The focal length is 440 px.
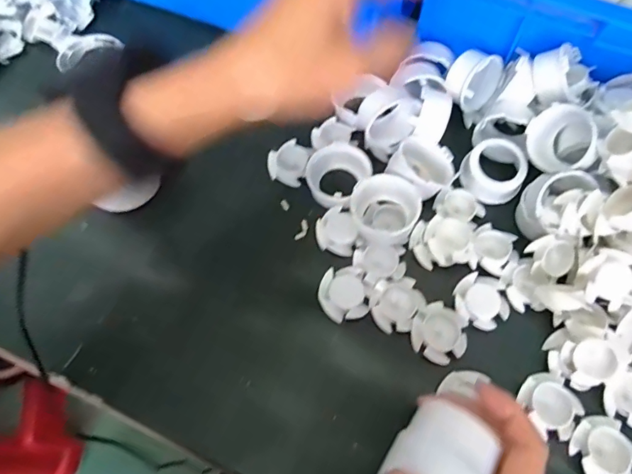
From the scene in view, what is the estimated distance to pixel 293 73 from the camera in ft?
0.691

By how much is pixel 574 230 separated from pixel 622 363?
0.308ft

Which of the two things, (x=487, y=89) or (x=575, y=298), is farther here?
(x=487, y=89)

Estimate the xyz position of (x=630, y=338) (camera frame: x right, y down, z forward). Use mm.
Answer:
(220, 70, 299)

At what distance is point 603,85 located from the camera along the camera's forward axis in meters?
0.350

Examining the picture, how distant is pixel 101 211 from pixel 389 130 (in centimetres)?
25.3

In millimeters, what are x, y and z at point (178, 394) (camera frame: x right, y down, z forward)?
(-116, 134, 419)

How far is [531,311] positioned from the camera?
33.6 centimetres

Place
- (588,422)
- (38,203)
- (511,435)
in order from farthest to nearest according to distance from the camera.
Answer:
(588,422) > (511,435) > (38,203)

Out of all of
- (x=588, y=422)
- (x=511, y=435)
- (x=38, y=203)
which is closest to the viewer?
(x=38, y=203)

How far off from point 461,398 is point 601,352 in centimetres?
11.3

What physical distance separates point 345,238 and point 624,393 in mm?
231

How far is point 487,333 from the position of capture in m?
0.339

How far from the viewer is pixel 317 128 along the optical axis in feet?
1.326

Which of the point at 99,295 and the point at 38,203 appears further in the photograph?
the point at 99,295

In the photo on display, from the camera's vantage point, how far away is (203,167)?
1.262 feet

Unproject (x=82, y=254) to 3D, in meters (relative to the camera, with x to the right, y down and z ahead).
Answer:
(-0.179, 0.011, 0.370)

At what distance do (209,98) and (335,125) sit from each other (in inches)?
8.07

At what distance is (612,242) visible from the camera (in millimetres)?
313

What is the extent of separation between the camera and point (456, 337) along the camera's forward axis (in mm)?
326

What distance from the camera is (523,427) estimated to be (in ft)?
0.809

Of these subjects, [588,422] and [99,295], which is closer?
[588,422]

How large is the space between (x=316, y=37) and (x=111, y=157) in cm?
11.6
